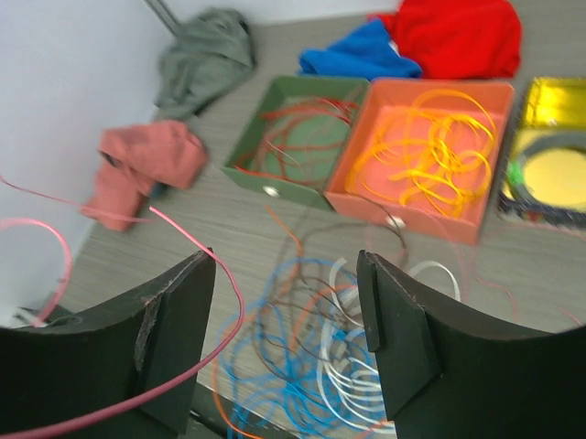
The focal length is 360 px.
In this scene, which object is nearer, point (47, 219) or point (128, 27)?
point (47, 219)

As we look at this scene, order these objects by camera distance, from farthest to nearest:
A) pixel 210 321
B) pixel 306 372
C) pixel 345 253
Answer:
1. pixel 210 321
2. pixel 345 253
3. pixel 306 372

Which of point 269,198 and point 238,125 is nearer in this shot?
point 269,198

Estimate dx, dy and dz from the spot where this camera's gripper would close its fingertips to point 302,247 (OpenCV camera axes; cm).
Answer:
(1.5, 2.3, 37.0)

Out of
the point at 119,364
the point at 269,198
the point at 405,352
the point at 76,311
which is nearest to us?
the point at 119,364

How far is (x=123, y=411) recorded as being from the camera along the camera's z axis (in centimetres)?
7.2

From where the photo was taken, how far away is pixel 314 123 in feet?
1.993

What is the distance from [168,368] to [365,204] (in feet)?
1.228

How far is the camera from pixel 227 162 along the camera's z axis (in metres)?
0.571

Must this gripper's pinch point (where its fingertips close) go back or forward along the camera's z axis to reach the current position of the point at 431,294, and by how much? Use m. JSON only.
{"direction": "back", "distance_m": 0.051}

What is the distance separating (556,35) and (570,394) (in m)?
0.629

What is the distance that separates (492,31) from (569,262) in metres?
0.328

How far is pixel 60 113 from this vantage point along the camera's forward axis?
707 millimetres

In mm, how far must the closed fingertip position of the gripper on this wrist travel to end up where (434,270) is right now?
336

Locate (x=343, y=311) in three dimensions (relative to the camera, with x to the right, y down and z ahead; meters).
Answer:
(0.062, 0.115, 0.448)

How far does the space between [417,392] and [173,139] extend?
668 mm

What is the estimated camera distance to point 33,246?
2.324 feet

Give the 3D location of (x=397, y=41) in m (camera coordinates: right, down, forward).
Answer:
(0.154, -0.265, 0.530)

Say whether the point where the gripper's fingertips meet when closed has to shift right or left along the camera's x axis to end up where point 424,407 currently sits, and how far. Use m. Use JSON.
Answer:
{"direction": "right", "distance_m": 0.033}

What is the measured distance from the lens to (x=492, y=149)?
18.17 inches

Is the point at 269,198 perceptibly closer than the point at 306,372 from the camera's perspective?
No

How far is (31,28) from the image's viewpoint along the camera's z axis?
64.4 cm

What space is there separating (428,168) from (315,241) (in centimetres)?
18.6

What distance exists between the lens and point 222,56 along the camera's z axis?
0.724m

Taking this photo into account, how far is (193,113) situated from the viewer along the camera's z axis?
2.470 ft

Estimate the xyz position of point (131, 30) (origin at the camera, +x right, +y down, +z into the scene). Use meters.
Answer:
(-0.366, -0.424, 0.797)

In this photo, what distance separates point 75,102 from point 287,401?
0.700 meters
